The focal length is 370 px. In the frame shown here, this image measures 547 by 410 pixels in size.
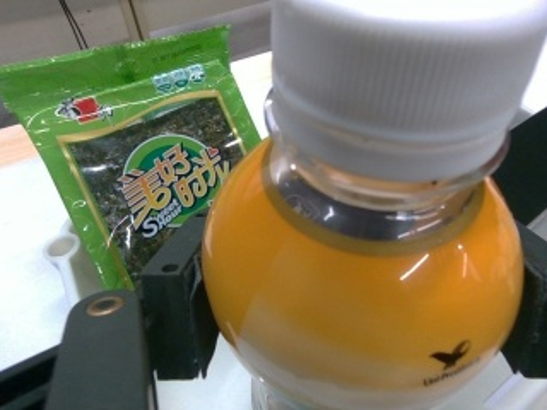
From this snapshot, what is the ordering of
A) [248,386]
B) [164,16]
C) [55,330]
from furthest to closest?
[164,16], [55,330], [248,386]

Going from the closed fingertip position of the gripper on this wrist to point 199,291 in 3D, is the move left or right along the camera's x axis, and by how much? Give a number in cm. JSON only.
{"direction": "left", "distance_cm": 3.6}

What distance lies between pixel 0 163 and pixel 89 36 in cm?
107.9

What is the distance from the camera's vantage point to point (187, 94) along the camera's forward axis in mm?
215

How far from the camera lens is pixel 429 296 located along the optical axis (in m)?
0.057

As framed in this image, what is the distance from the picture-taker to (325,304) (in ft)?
0.193

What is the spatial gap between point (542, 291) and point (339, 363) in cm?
4.2

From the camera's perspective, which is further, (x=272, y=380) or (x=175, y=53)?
(x=175, y=53)

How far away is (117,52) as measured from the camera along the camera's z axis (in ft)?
0.652

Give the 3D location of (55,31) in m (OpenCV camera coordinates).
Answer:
(-0.634, -0.508, 1.146)

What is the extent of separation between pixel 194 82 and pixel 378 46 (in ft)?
0.627

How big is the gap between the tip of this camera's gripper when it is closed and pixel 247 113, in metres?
0.129

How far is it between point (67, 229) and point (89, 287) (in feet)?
0.111

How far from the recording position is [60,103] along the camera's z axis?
0.650ft

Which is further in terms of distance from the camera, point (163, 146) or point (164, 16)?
point (164, 16)

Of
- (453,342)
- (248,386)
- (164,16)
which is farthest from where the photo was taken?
(164,16)

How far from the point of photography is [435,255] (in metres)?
0.058

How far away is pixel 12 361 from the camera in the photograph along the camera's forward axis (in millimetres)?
198

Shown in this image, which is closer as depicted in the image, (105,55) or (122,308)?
(122,308)

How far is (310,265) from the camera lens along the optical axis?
6.0cm

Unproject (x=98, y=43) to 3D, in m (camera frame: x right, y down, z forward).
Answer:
(-0.555, -0.516, 1.238)

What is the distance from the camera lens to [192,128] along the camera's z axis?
21.7 centimetres

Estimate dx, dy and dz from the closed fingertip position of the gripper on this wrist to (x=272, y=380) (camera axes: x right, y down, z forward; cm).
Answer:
(-2.1, 2.6, -4.1)

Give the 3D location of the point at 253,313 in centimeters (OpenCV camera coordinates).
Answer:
(-0.3, 1.9, 6.5)

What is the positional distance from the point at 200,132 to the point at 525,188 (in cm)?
18.2

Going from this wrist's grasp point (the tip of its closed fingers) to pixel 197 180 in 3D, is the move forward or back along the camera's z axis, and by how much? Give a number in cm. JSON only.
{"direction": "forward", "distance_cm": 10.2}
